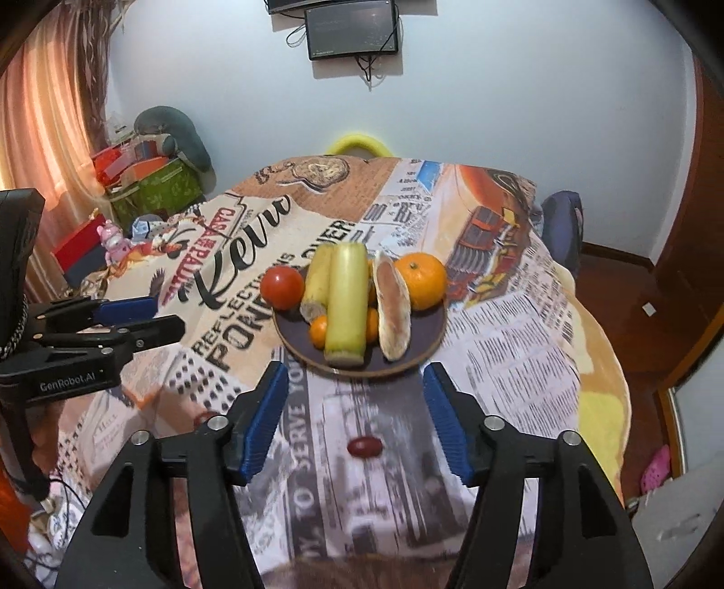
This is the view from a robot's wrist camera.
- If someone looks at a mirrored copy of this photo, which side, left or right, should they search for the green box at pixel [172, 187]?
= right
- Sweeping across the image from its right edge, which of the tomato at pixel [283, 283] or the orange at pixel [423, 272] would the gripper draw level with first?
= the orange
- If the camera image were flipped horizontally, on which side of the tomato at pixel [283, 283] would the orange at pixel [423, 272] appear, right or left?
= left
